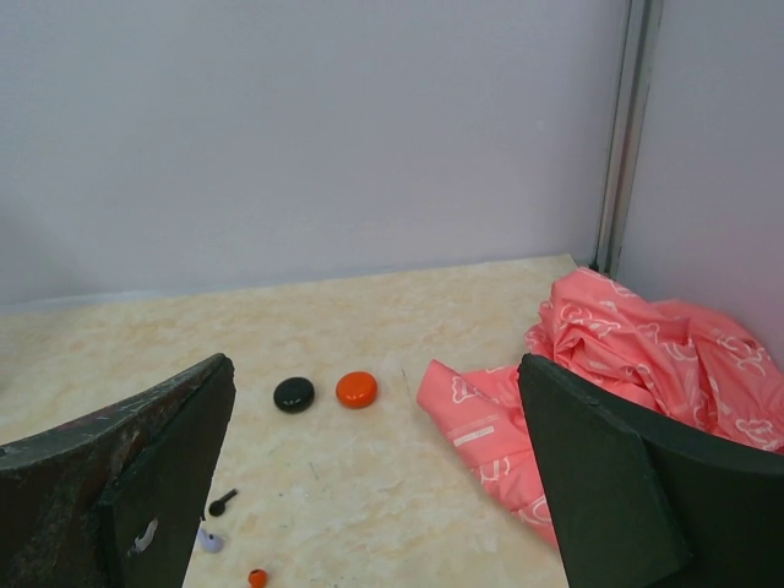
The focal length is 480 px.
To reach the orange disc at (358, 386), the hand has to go left.
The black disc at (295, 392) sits 43.4 cm from the gripper's fingertips.
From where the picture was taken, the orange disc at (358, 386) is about 55.3 cm away.
